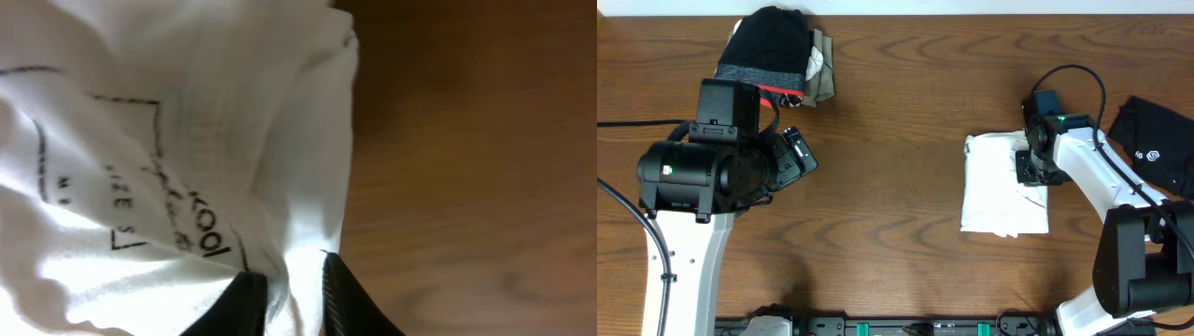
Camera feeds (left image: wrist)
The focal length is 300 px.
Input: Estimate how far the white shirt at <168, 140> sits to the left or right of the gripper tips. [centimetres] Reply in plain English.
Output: The side offset from the fingertips to the white shirt at <168, 140> works out to 4.4 cm to the left.
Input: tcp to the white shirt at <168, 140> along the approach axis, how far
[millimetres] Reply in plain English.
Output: The approach-axis offset between the TCP and the white shirt at <168, 140> is 27 mm.
